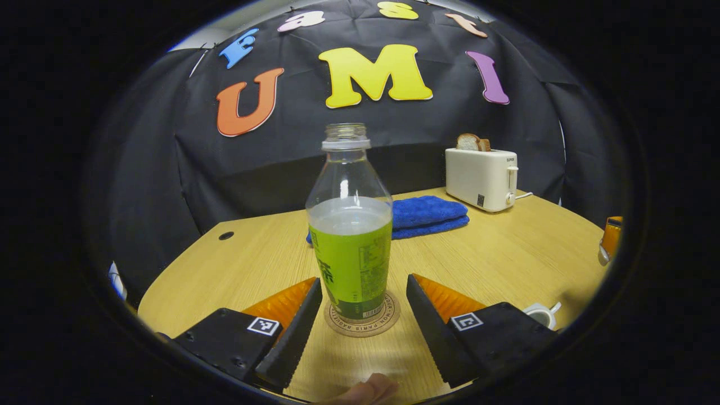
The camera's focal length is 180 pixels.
Judging from the image, how far is the coaster at pixel (364, 328) from pixel (448, 305)?
(A) 6.4 inches
(B) 10.0 inches
(C) 4.0 inches
(D) 15.8 inches
=> C
checking depth order, the coaster at pixel (364, 328) or pixel (257, 327) nearer the camera?
(A) the coaster at pixel (364, 328)
(B) pixel (257, 327)
=> B
Need depth of pixel (460, 118) from the camera.
(A) 27.3 inches
(B) 18.5 inches
=> B
How far does the camera sit from pixel (304, 314)?
(A) 0.9 inches
(B) 3.6 inches
(C) 1.4 inches
(D) 2.3 inches
=> B
How far back from the lens is pixel (253, 187)?
(A) 10.0 inches
(B) 20.1 inches
=> B
What's the 3D distance pixel (253, 187) to pixel (257, 327)?
(A) 85.1 inches
(B) 21.9 inches
(C) 43.2 inches
=> B
